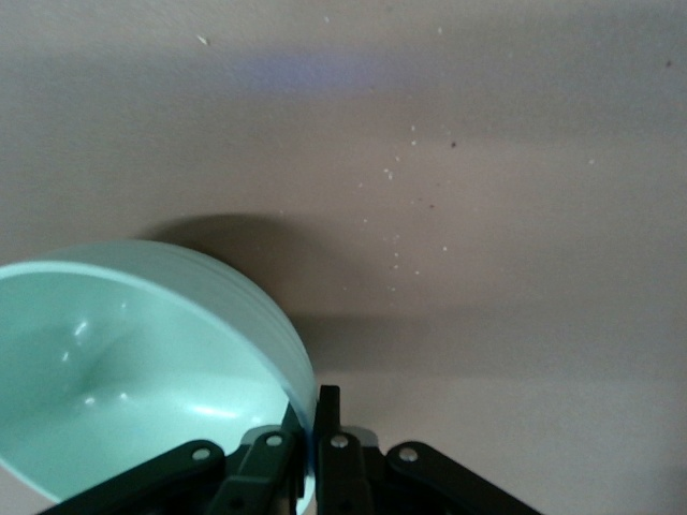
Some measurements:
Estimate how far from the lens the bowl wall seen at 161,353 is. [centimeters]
around 18 cm
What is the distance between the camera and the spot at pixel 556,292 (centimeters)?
around 16 cm
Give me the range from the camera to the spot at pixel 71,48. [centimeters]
around 13 cm
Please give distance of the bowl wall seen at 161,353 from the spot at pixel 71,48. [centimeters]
around 12 cm
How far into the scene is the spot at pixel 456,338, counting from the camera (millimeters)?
around 177 mm
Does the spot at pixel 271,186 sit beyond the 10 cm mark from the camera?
yep
